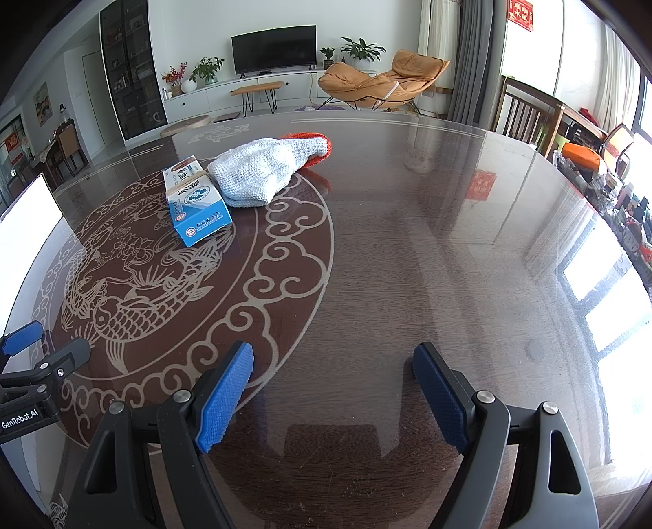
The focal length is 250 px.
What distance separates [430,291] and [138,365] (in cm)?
18.7

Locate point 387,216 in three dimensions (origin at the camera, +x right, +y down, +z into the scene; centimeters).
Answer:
(4.6, -4.9, 19.0)

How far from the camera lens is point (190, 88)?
1.90m

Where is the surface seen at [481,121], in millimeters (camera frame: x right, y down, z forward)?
(1432, -1482, 1680)

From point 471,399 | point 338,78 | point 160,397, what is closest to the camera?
point 471,399

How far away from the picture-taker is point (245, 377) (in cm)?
10.6

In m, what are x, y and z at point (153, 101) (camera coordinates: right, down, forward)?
(-2.151, -2.163, 1.896)

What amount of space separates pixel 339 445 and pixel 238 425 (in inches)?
1.91

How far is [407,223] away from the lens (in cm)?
18.5

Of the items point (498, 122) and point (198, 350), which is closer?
point (198, 350)

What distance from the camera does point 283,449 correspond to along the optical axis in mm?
93

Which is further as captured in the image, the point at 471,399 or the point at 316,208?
the point at 316,208

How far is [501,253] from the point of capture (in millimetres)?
167

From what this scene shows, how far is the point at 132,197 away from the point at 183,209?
0.17 metres

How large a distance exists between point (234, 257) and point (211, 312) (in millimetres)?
44

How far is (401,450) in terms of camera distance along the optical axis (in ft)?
0.30

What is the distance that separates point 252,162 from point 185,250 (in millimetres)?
87

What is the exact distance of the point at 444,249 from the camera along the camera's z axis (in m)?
0.17

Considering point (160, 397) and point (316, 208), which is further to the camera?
point (316, 208)

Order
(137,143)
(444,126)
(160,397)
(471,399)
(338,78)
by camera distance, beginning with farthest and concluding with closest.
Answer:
(137,143) → (338,78) → (444,126) → (160,397) → (471,399)

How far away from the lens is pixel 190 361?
11.8cm

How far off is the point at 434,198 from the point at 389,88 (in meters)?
1.49

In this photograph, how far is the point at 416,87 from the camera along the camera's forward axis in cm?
133.8
